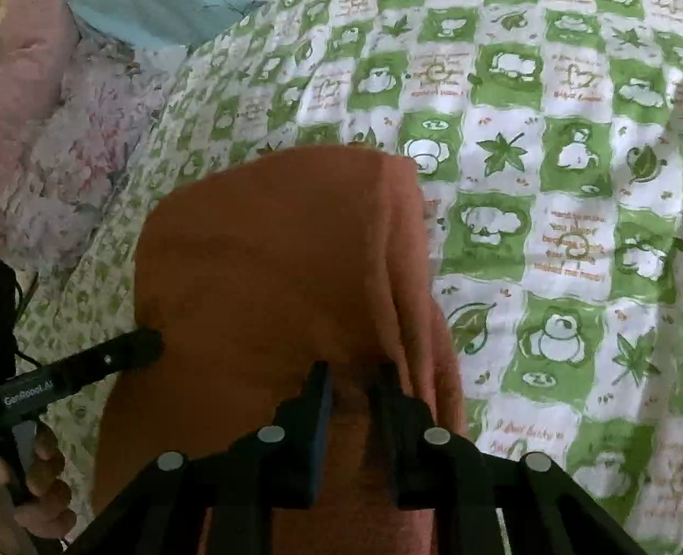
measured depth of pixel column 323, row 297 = 131 mm.
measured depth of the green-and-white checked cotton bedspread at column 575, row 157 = 125 mm.
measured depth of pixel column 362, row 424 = 111 mm.
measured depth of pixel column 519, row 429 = 107 mm.
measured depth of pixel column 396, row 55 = 175 mm.
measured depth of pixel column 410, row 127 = 170 mm.
